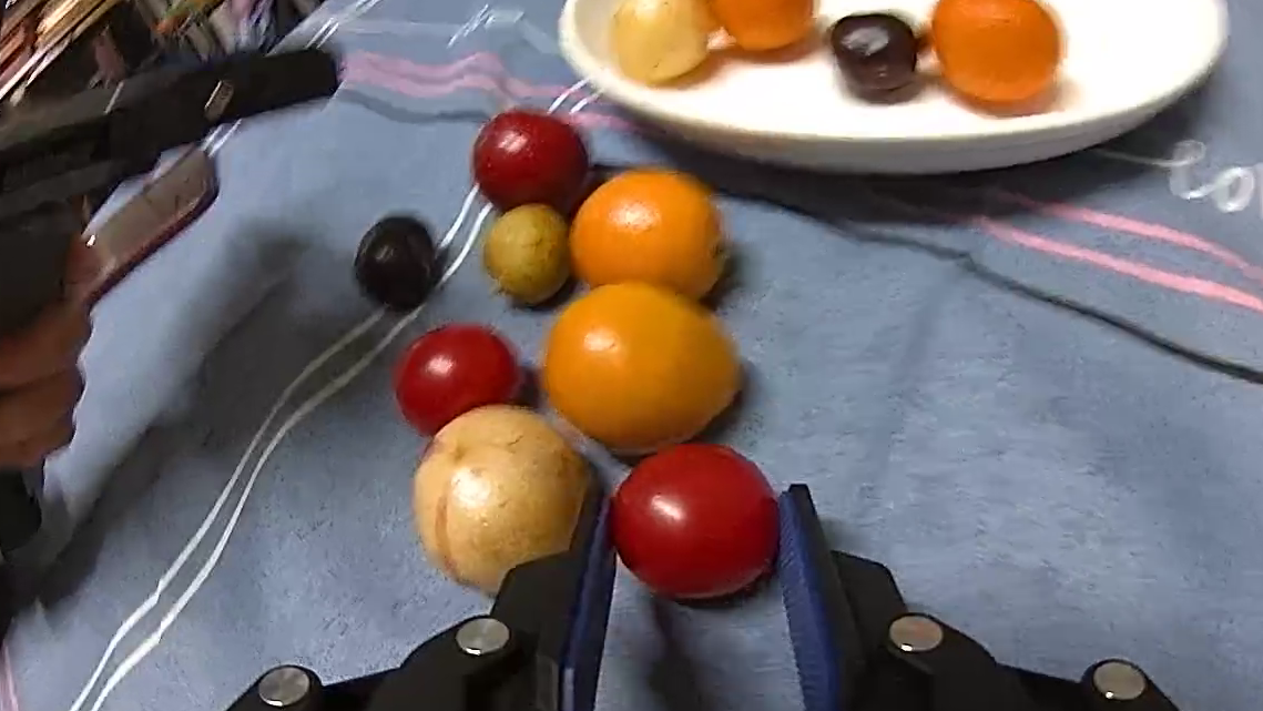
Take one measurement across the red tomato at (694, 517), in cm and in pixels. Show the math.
Actual size ≈ 2.8 cm
Endpoints: (684, 445), (707, 600)
Apparent size = √((707 - 684)² + (600 - 445)²) = 157 px
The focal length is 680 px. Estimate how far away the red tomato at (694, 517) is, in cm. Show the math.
Depth = focal length × actual size / apparent size = 680 × 2.8 / 157 = 12.1 cm
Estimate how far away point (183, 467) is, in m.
0.184
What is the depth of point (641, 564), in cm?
11.4
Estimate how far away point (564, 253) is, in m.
0.189
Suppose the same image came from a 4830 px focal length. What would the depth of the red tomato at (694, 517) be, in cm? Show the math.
Depth = focal length × actual size / apparent size = 4830 × 2.8 / 157 = 86.1 cm
